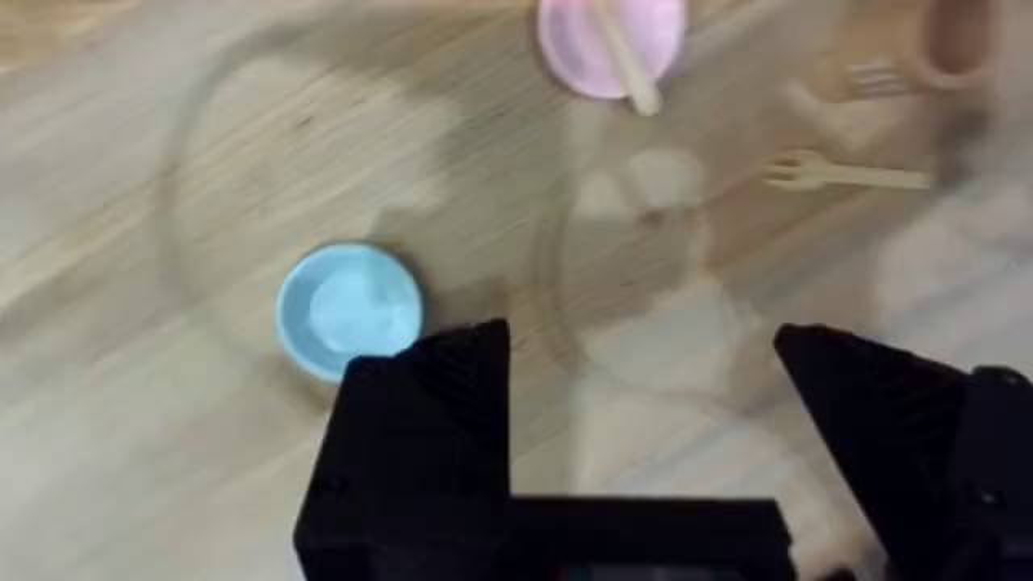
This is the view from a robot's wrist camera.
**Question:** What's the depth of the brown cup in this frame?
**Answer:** 314 mm.

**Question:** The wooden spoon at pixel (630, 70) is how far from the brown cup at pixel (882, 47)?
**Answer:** 134 mm.

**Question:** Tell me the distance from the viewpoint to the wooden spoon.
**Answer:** 318 mm.

